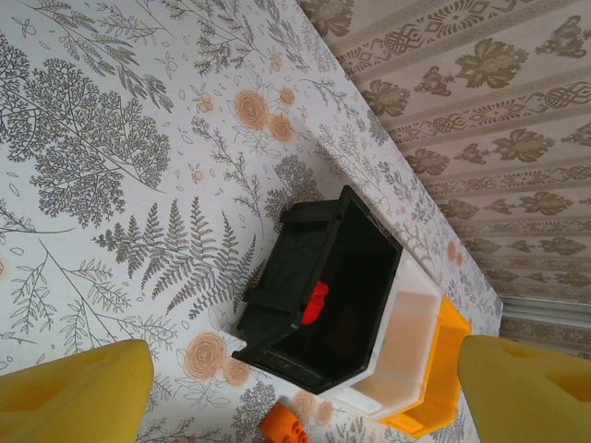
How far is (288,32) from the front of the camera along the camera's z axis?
1.318ft

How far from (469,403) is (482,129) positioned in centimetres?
47.6

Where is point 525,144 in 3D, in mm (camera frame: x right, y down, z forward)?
(305, -104, 479)

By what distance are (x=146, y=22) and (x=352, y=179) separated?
28.9 cm

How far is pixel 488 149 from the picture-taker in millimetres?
511

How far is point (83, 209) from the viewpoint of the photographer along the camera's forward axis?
0.834 ft

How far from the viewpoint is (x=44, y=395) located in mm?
71

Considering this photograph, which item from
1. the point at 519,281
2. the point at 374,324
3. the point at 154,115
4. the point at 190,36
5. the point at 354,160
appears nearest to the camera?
the point at 154,115

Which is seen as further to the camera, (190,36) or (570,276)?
(570,276)

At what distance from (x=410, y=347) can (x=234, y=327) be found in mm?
248

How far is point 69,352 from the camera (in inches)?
9.68

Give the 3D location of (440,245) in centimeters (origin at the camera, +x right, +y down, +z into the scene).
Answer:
(25.8, 4.2, 65.4)

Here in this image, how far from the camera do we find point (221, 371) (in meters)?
0.328

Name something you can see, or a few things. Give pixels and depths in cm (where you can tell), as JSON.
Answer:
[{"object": "black bin", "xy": [277, 295], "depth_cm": 31.3}, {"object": "white bin", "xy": [411, 329], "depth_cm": 47.4}, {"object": "red lego", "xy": [316, 302]}]

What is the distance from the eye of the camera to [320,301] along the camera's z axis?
0.389 m

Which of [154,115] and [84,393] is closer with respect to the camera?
[84,393]

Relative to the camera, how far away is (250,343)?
0.303 meters

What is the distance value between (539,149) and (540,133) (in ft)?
0.100
